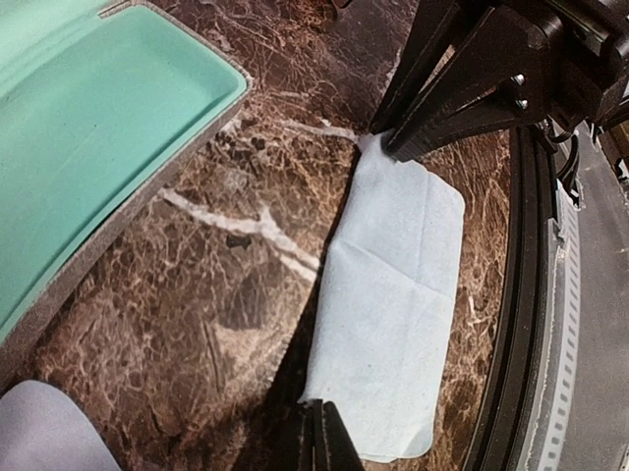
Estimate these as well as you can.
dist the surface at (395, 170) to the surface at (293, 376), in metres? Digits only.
0.099
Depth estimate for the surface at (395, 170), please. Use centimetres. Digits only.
14.9
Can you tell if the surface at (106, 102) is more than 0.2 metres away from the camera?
No.
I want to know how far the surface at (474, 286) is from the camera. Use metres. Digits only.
0.159
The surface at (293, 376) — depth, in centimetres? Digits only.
10.5
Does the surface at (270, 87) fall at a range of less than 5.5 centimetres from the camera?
No.
